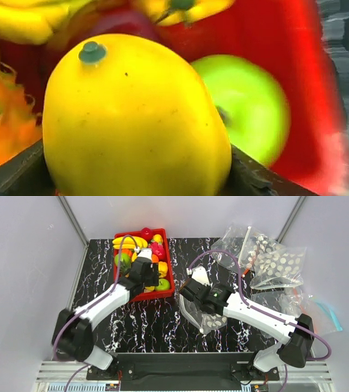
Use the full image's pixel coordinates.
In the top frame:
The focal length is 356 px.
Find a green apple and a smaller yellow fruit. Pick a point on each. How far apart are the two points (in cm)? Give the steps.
Green apple: pixel (247, 106), depth ≈ 20.5 cm
Smaller yellow fruit: pixel (133, 138), depth ≈ 10.4 cm
Gap in the image plane ≈ 6.4 cm
Depth gap = 20.5 − 10.4 = 10.1 cm
Distance = √(gap in the image plane² + depth gap²) = √(6.4² + 10.1²) = 12.0 cm
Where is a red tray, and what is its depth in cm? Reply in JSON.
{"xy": [279, 2], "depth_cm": 20.7}
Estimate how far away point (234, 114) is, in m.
0.21
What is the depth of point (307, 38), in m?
0.20
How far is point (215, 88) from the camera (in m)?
0.20
